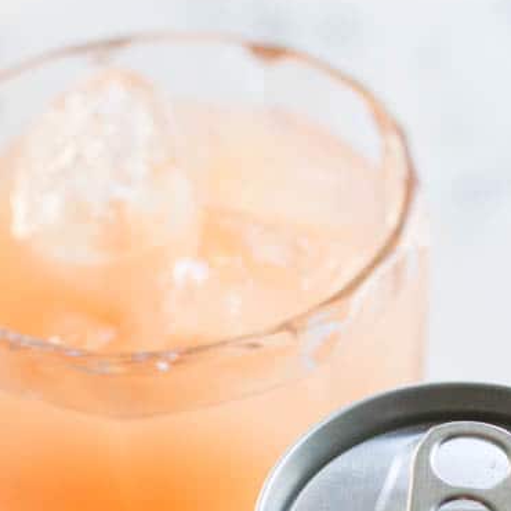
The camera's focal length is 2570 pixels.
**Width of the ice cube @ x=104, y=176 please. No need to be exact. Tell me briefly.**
Just about 3 cm.

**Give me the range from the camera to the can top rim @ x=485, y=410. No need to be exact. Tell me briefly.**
Looks like 35 cm.

